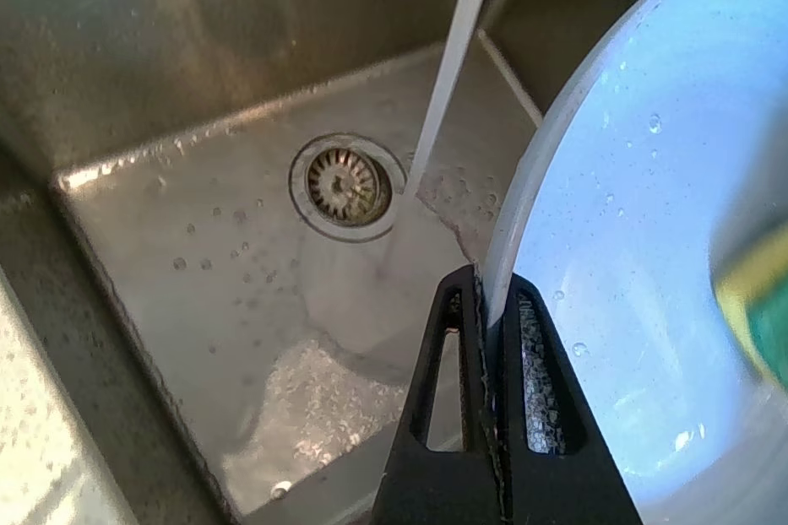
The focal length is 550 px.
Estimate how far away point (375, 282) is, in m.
0.527
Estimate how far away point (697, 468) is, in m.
0.199
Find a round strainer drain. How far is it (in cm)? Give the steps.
Pixel: (348, 175)
Endpoints: (291, 170), (391, 200)
Span in pixels = sqrt((391 - 291)^2 + (200 - 170)^2) = 104 px
True span: about 10.2 cm
Depth = focal length * true span / span in pixels = 550 * 10.2 / 104 = 53.9 cm
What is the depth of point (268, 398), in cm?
46.9
